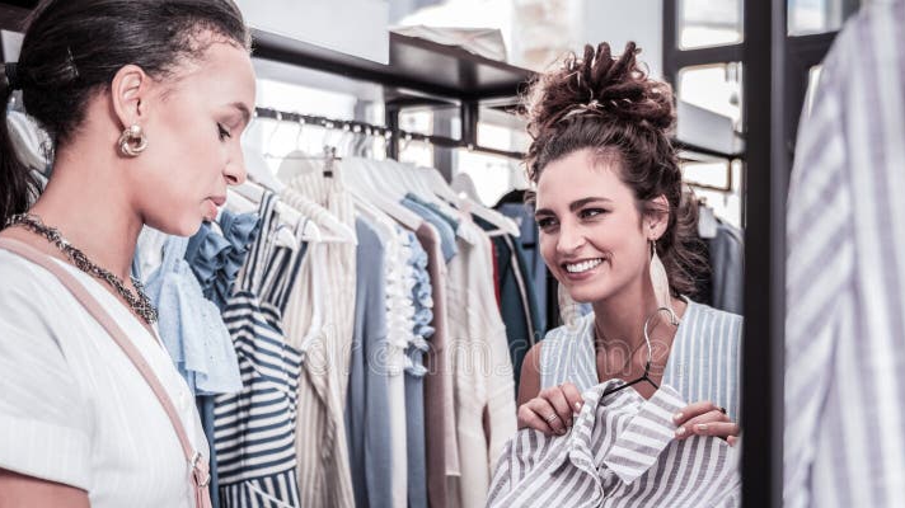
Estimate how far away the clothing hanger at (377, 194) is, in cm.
280.3
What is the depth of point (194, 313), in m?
2.031
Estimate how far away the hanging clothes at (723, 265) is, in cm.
329.1
